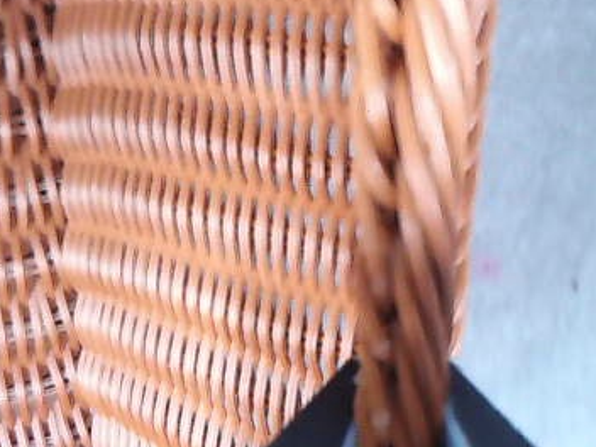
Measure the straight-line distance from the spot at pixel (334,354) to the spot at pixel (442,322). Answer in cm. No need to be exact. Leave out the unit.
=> 9
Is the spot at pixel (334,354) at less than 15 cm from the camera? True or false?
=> False.
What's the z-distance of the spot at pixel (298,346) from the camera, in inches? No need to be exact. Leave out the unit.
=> 8
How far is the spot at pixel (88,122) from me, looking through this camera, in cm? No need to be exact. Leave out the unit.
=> 25
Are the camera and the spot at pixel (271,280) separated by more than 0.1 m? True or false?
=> True.
